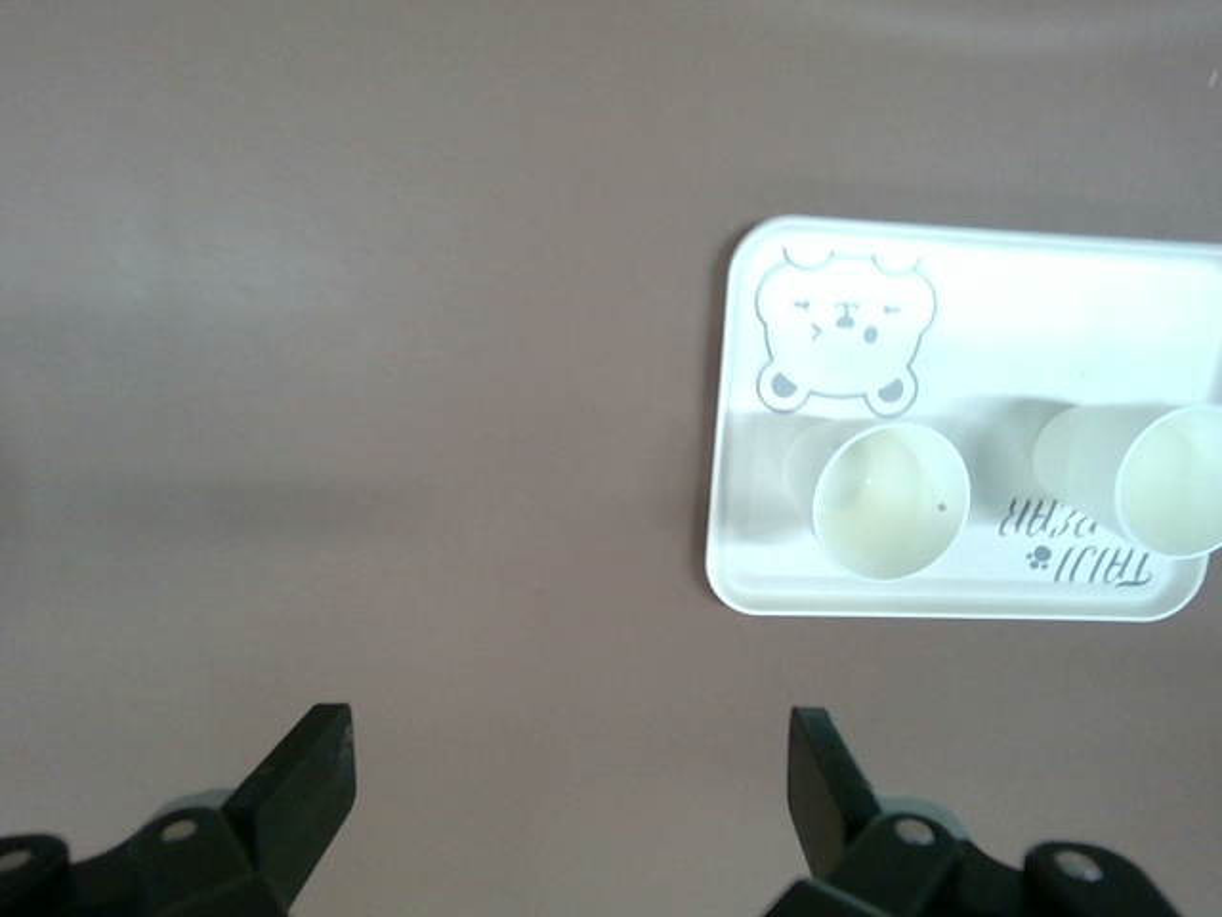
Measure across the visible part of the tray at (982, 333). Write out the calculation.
Real size: about 22.4 cm
Edges: (953, 617), (980, 232)
Size in pixels = sqrt((980 - 953)^2 + (617 - 232)^2) = 386 px
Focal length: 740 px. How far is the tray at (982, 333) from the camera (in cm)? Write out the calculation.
Distance = focal length * real size / size in pixels = 740 * 22.4 / 386 = 42.9 cm
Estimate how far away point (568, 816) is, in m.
0.458
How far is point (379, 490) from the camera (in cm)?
41.0
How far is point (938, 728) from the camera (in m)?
0.465
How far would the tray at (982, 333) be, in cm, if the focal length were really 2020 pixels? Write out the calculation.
Distance = focal length * real size / size in pixels = 2020 * 22.4 / 386 = 117.2 cm
